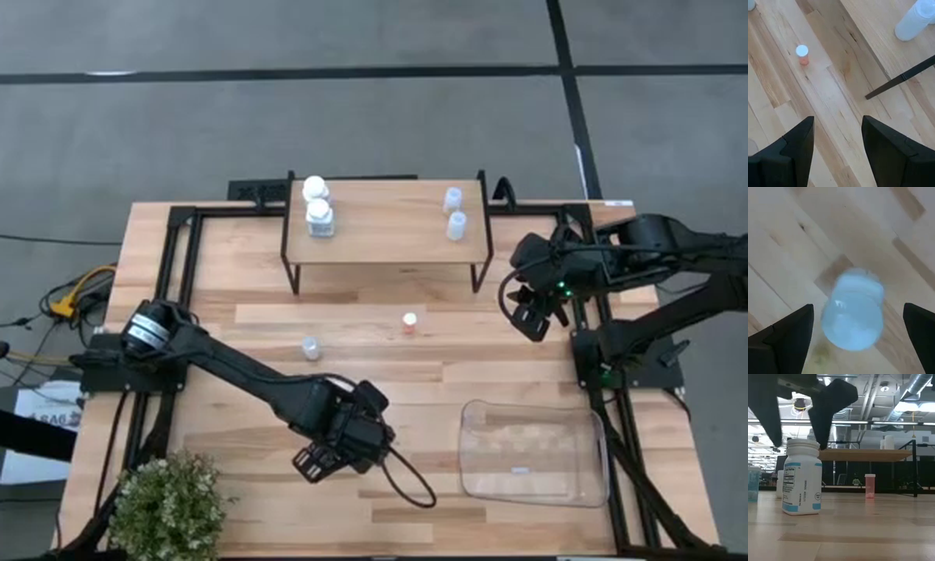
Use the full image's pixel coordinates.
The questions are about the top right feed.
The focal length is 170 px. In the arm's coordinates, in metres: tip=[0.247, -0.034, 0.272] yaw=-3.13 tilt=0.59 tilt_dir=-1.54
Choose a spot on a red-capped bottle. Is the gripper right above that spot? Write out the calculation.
Red-capped bottle: pixel (802, 53)
Where the gripper would land: (827, 130)
Error right in the image ≈ -0.054 m
Error up in the image ≈ 0.156 m
Image right, in the arm's axes = (cos(yaw), sin(yaw)) = (cos(-3.13), sin(-3.13)) = (-1.000, -0.012)
Image up, in the arm's axes = (-sin(yaw), cos(yaw)) = (0.012, -1.000)
Move = error right × image right + error up × image up = -0.054 × (-1.000, -0.012) + 0.156 × (0.012, -1.000) = (0.056, -0.155) m
Target = tip + move = (0.247, -0.034) + (0.056, -0.155) = (0.303, -0.189) m
Distance to move = √(0.056² + (-0.155)²) = 0.165 m
Lined up (within 0.02 m)? 0.165 ≥ 0.02, so no
